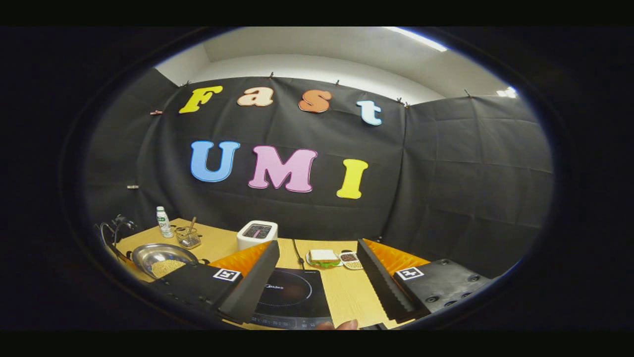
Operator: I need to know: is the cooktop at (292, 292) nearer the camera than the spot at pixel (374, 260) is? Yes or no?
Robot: No
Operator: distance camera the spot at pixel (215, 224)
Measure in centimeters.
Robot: 75.7
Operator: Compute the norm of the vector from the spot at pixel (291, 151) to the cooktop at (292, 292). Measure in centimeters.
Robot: 72.0
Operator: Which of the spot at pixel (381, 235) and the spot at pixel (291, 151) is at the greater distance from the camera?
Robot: spot at pixel (381, 235)
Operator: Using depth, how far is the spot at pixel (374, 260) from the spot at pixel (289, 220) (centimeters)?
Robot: 75.4
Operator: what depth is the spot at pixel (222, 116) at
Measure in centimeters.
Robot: 68.2
